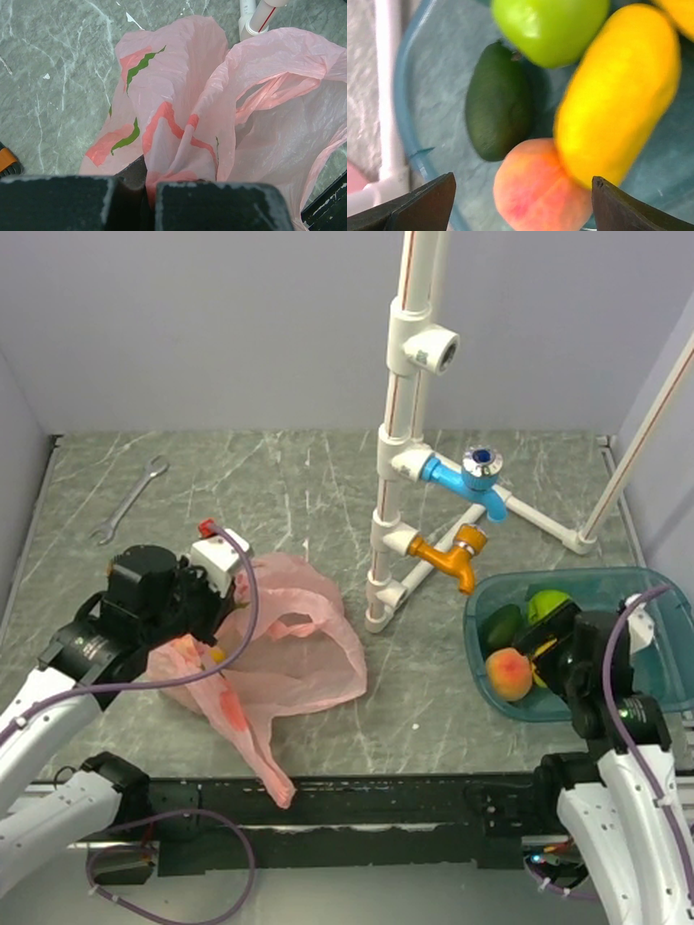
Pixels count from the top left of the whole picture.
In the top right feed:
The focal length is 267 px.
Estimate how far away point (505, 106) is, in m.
0.206
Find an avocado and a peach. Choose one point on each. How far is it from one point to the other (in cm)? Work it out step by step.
Avocado: pixel (498, 101), depth ≈ 20.6 cm
Peach: pixel (540, 193), depth ≈ 17.9 cm
Difference in the image plane ≈ 7.3 cm
Depth difference = 20.6 − 17.9 = 2.7 cm
Total distance = √(difference in the image plane² + depth difference²) = √(7.3² + 2.7²) = 7.8 cm
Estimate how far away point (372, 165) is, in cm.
39.2
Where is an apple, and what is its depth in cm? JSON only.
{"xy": [549, 27], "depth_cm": 16.3}
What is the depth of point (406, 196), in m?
0.106
